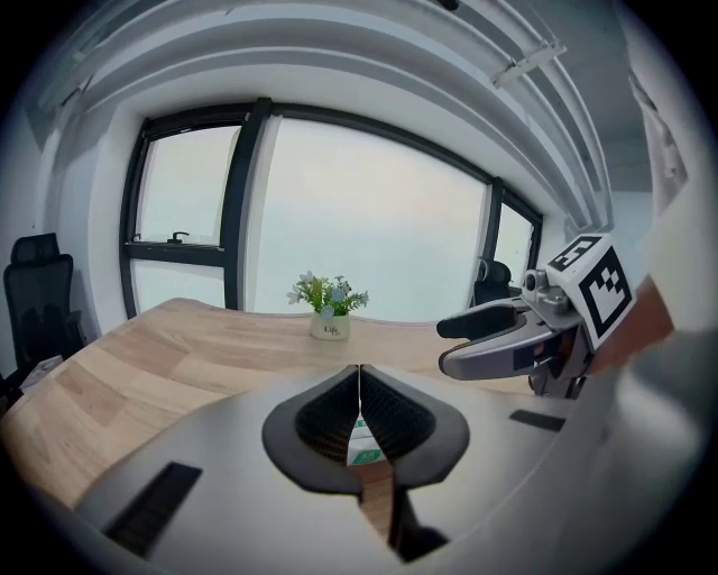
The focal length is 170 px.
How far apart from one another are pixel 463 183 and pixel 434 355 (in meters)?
1.23

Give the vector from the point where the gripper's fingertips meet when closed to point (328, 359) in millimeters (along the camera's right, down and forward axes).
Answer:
(-84, 133, 290)

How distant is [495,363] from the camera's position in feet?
0.33

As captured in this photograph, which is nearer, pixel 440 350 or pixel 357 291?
pixel 440 350

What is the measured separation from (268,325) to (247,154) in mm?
827

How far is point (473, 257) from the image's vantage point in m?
1.19

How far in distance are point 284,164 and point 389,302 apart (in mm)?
1040

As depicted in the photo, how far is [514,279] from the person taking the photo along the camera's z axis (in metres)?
1.31

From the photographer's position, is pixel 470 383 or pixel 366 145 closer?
pixel 470 383

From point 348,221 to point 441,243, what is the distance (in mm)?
657

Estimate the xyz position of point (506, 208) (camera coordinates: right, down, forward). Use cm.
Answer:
(126.0, -65.6, 109.5)

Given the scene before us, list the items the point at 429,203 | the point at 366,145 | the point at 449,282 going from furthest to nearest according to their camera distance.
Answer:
the point at 449,282 > the point at 429,203 > the point at 366,145

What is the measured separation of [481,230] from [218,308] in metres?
1.72

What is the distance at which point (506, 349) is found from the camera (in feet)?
0.32

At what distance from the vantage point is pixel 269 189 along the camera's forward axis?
78.3cm

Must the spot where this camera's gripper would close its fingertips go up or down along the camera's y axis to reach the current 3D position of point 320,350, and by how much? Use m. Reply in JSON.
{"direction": "down", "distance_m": 0.123}

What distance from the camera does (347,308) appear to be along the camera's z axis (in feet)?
1.71

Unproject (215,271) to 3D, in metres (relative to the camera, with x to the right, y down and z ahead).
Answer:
(-0.781, -0.078, 0.768)

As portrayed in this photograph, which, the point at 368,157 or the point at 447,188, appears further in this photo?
the point at 447,188

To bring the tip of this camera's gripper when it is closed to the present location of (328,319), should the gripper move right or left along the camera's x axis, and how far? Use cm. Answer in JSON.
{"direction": "left", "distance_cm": 9.4}

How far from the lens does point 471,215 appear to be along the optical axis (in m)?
1.10

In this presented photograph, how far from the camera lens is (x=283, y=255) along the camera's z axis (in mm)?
888

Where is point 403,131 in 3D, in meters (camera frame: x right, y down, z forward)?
(0.269, -0.921, 0.792)

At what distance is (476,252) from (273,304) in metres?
1.52

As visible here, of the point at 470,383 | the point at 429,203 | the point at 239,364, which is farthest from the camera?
the point at 429,203

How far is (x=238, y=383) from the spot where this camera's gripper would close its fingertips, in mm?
318

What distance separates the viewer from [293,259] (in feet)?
2.97
